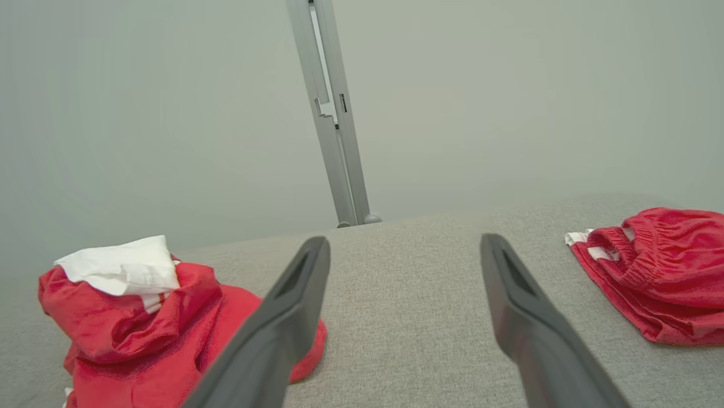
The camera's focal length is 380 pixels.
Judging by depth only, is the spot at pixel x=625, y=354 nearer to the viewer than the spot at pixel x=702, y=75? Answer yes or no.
yes
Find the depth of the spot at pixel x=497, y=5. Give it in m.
0.541 m
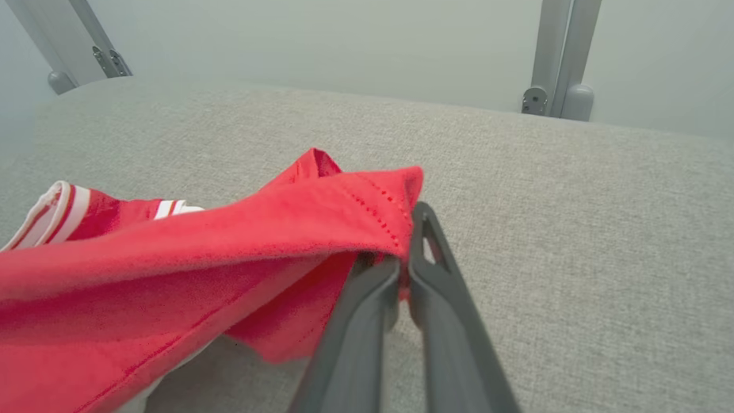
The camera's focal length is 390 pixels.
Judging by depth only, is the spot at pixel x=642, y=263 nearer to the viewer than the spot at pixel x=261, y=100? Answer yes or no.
yes
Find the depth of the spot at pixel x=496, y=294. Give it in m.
0.190 m
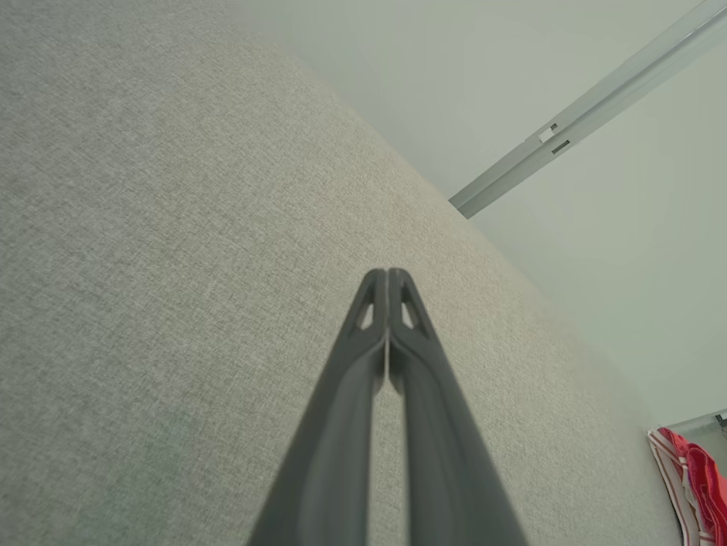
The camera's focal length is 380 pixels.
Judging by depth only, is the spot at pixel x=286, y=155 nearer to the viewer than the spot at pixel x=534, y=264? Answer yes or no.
yes
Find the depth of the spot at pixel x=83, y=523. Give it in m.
0.117 m
